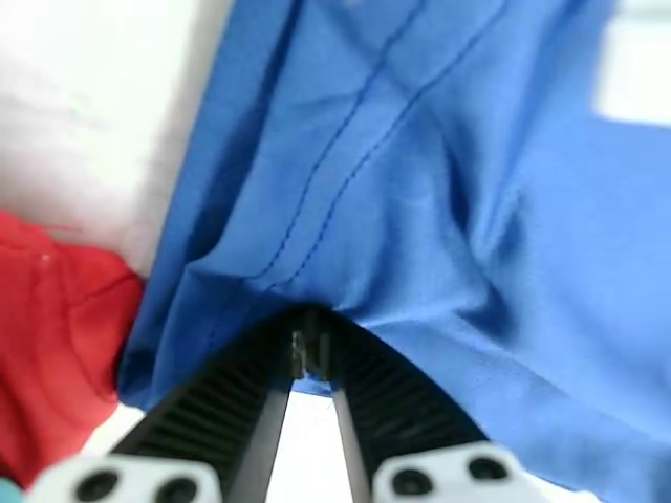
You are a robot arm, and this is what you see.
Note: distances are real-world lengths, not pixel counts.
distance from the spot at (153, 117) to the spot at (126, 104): 0.5 cm
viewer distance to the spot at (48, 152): 8.5 cm
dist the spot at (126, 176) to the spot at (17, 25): 2.8 cm
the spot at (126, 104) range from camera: 7.8 cm
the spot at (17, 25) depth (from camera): 7.0 cm
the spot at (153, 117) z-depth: 8.0 cm
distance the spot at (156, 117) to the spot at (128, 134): 0.6 cm
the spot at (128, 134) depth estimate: 8.2 cm
